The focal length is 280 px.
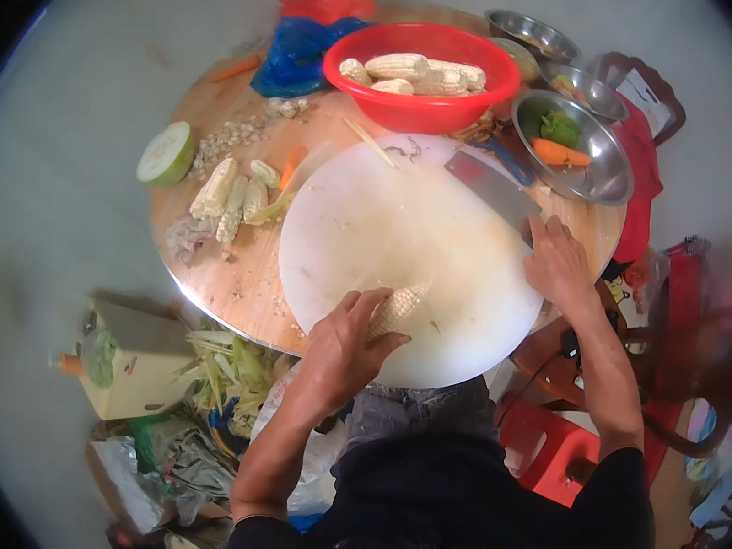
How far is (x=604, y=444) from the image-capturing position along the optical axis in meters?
0.233

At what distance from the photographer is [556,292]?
29.4cm

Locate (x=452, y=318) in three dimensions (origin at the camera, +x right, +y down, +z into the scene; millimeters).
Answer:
(120, 61, 376)

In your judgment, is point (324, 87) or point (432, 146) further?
point (324, 87)

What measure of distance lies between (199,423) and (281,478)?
744 mm

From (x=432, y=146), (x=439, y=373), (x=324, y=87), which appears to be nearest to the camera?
(x=439, y=373)

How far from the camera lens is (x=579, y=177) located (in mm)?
453

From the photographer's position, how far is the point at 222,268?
0.460 metres

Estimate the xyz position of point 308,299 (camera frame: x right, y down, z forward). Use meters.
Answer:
(-0.082, 0.035, 0.401)

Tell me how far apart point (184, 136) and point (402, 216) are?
0.504 metres

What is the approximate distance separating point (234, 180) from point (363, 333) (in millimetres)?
350

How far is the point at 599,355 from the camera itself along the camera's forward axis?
252mm

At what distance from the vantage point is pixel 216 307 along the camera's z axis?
0.441 metres

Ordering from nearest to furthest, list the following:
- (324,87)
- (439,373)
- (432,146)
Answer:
(439,373) → (432,146) → (324,87)

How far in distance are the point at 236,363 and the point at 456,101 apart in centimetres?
89.7

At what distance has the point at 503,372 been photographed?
985 mm

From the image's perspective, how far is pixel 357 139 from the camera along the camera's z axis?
530 millimetres

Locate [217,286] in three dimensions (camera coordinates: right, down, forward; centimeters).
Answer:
(-26.3, 2.0, 45.0)

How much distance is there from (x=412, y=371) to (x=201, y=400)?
34.63 inches

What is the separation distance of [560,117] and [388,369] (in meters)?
0.620

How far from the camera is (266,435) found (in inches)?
10.51
